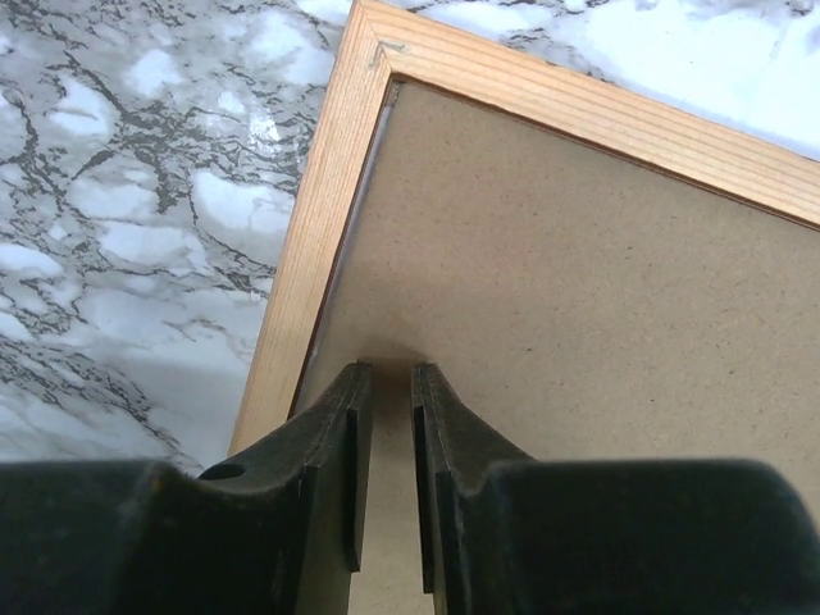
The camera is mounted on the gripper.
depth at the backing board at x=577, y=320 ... 6 inches.
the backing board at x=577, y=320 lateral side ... Right.
